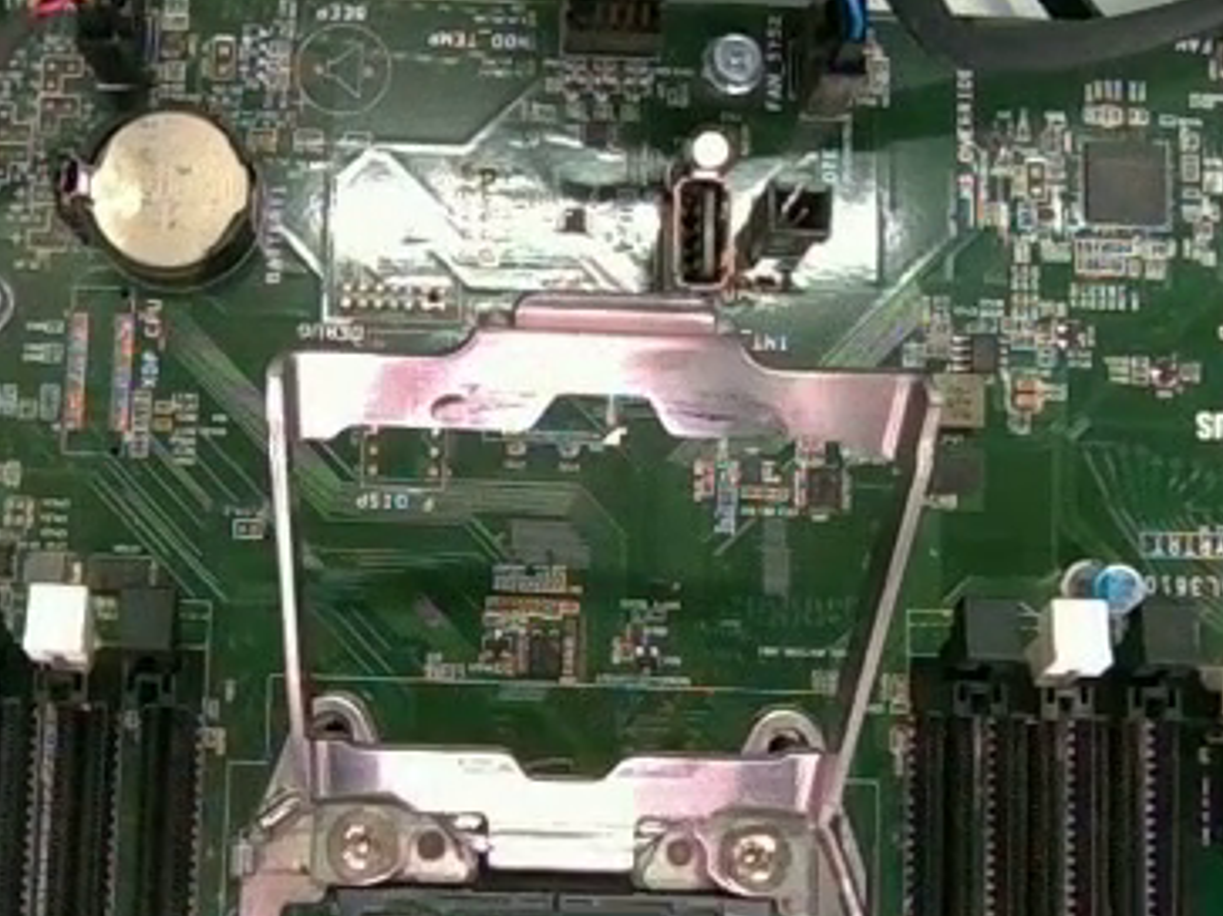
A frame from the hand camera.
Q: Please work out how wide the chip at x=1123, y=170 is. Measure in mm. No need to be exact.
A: 11 millimetres
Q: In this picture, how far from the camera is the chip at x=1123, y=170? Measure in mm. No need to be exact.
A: 173 millimetres or so.
